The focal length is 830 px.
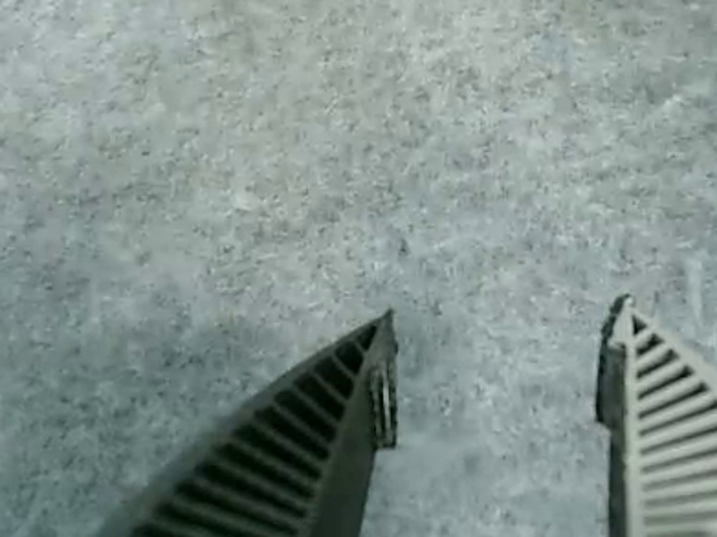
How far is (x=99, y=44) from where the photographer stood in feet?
0.821

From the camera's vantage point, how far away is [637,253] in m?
0.183

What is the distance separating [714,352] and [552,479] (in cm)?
4.3

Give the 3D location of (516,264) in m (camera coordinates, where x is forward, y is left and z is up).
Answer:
(0.188, -0.036, 0.001)

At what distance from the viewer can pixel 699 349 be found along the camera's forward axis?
171mm

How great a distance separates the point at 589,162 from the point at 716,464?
0.115 meters

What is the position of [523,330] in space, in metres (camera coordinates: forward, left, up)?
(0.181, -0.036, -0.014)

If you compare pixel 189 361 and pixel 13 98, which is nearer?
pixel 189 361

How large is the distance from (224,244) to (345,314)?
0.125 feet

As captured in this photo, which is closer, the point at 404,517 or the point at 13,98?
the point at 404,517

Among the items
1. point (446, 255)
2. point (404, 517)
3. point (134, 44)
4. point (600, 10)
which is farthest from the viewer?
point (134, 44)

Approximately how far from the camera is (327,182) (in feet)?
0.689

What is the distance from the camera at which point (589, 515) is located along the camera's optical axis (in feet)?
0.527

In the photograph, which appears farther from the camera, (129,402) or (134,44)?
(134,44)

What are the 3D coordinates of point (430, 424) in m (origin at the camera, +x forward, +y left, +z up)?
(0.176, -0.015, -0.033)

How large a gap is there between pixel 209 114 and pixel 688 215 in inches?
5.03

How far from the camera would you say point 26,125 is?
242 mm

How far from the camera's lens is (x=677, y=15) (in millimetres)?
207

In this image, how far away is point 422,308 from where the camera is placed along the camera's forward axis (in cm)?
18.9

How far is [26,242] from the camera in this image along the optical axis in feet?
0.733

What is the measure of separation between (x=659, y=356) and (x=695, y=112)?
0.348ft

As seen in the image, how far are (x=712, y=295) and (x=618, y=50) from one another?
0.071 m

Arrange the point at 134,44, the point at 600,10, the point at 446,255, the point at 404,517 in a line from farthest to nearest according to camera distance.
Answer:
the point at 134,44 → the point at 600,10 → the point at 446,255 → the point at 404,517
